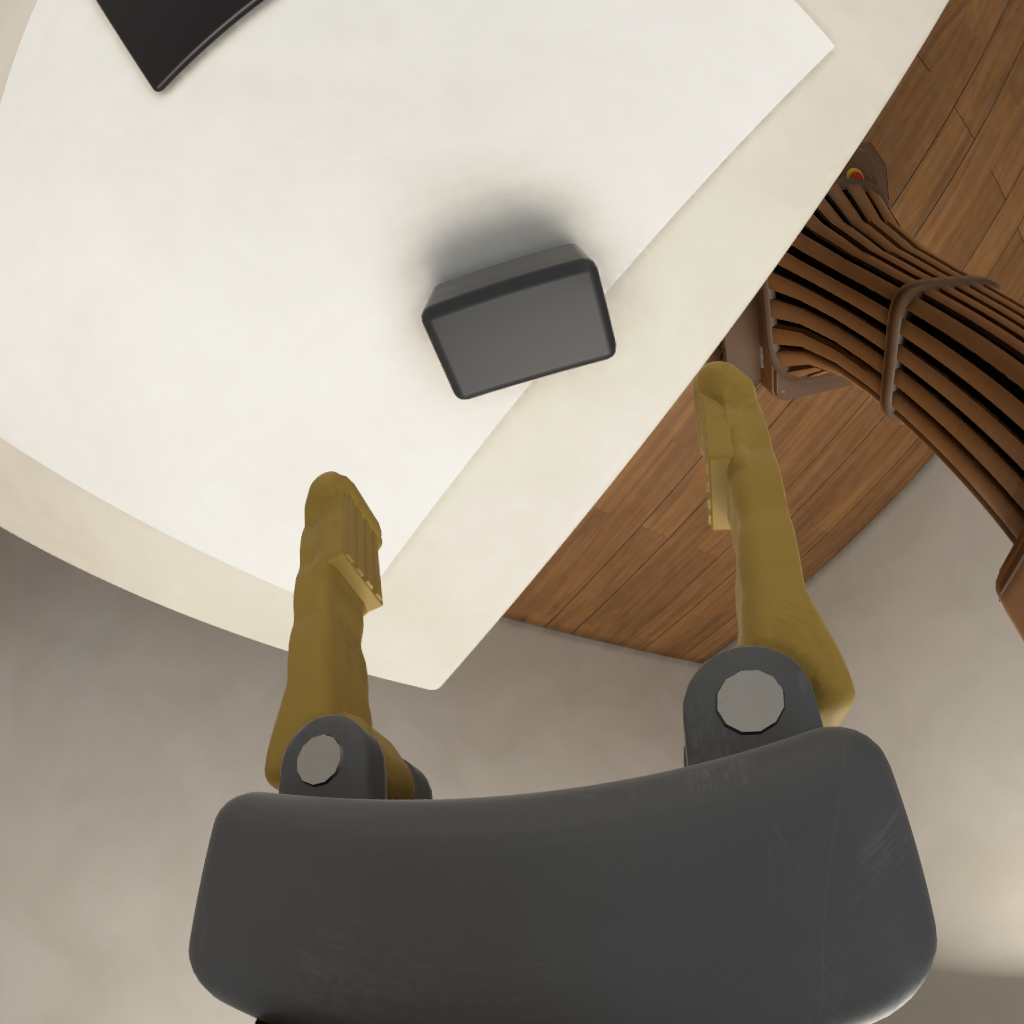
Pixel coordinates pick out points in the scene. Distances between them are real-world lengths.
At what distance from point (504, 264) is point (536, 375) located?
5.9cm

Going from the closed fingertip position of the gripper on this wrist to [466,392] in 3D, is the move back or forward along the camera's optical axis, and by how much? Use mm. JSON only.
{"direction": "forward", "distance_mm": 77}

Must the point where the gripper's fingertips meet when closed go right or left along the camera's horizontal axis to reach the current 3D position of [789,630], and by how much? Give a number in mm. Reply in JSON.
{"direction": "right", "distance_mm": 37}

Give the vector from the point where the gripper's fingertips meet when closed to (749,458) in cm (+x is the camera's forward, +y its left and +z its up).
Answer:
(-4.7, -4.6, -0.6)

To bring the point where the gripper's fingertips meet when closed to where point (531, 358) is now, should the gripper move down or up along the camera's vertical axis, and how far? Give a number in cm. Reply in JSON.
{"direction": "up", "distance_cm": 5.2}

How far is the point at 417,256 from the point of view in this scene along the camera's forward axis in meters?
0.210

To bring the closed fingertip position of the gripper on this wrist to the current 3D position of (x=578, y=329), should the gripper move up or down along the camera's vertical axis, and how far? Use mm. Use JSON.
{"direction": "up", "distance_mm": 63}

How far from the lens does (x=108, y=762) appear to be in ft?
2.301

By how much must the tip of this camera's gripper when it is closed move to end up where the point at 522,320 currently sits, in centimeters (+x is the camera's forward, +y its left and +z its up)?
(5.4, -0.1, 6.5)

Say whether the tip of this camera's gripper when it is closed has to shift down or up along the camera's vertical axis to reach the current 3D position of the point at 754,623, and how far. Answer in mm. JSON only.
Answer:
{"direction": "down", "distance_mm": 33}

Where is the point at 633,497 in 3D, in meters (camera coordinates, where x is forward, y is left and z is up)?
(1.308, -0.348, 0.041)

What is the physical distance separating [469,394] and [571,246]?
88 mm

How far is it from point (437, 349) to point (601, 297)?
0.075 metres

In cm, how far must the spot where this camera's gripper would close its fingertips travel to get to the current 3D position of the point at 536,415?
15.4

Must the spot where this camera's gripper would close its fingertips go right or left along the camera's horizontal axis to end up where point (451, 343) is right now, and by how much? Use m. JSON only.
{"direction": "left", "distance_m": 0.029}

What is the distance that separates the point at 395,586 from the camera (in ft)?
1.272

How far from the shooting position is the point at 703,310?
0.772 ft

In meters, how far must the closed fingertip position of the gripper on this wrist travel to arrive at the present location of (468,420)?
0.152

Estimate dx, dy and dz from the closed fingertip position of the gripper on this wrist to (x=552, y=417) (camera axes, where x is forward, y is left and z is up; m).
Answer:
(0.149, -0.022, 0.041)

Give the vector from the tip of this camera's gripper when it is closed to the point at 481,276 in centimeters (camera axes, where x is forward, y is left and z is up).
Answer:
(6.4, 1.7, 9.3)
